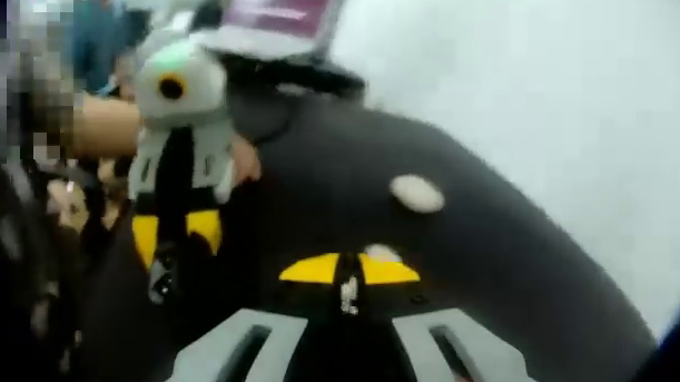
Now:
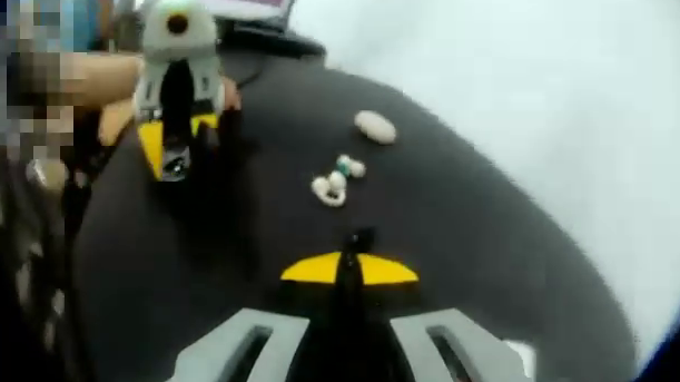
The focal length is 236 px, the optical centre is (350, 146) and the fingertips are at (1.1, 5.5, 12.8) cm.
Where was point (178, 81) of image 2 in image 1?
[180, 155]
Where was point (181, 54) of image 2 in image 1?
[182, 120]
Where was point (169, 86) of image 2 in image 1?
[169, 161]
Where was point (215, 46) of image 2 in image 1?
[223, 108]
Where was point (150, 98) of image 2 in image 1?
[147, 179]
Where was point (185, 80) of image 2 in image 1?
[187, 155]
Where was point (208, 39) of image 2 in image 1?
[212, 103]
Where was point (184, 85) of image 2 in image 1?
[186, 159]
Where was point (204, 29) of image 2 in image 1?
[205, 92]
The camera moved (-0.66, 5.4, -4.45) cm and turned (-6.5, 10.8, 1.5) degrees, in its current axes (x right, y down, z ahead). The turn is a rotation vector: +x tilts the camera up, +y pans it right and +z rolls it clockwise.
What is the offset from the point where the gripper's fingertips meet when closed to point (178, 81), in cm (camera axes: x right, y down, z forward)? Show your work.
Match in image 1: (180, 155)
Lens distortion: significant, but it mostly cancels in the depth
Corrected for the turn = (180, 155) rotated by (6.5, -10.8, -1.5) degrees = (100, 133)
Disparity in x = 100 - 178 = -78 px
Pixels from centre = 100 - 350 = -250 px
Depth = (focal length * move right - pixels from centre * move ahead) / disparity = (236 * (-0.66) - (-250) * (-4.45)) / (-78) = (-155.76 - 1112.5) / (-78) = -1268.26 / (-78) = 16.3 cm
Right of the camera ≈ -15.2 cm
Down from the camera ≈ -5.7 cm
Offset = (right, down, depth) - fingertips = (-15.2, -5.7, 16.3) - (1.1, 5.5, 12.8) = (-16.3, -11.2, 3.5) cm
Between the fingers? no
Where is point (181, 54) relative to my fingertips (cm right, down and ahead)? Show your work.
Match in image 1: (182, 120)
Lens distortion: too large to triangulate
Depth ≈ 16.8 cm
Right of the camera ≈ -15.8 cm
Down from the camera ≈ -8.7 cm
Offset = (right, down, depth) - fingertips = (-15.8, -8.7, 16.8) - (1.1, 5.5, 12.8) = (-16.9, -14.2, 4.0) cm
Between the fingers? no
